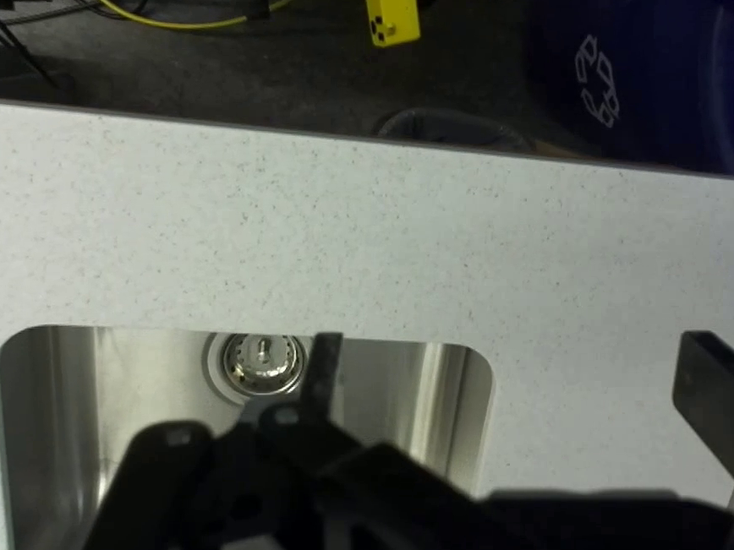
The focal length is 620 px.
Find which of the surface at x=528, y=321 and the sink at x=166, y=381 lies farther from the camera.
the sink at x=166, y=381
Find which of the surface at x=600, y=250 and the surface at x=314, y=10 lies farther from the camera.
the surface at x=314, y=10
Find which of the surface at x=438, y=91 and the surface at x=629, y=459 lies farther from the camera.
the surface at x=438, y=91
